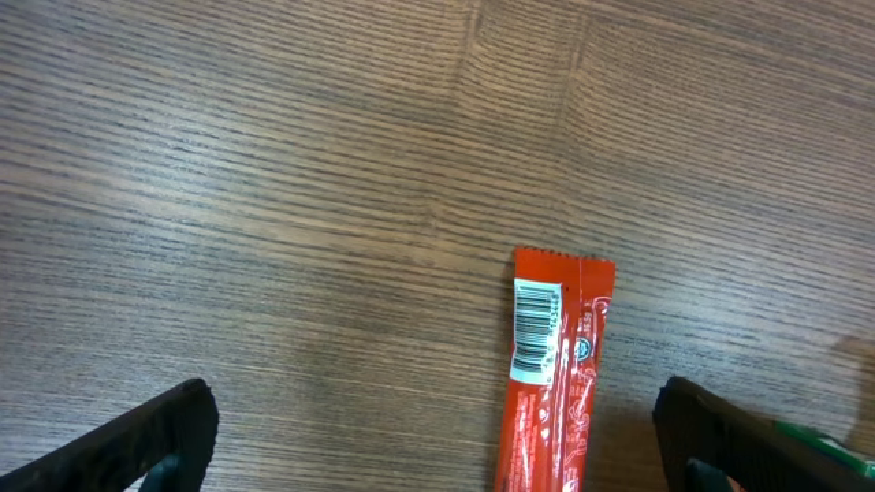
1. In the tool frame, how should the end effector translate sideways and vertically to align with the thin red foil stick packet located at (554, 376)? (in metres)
right: 0.038 metres, down: 0.028 metres
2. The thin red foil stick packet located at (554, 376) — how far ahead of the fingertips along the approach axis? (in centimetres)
about 3.9 centimetres
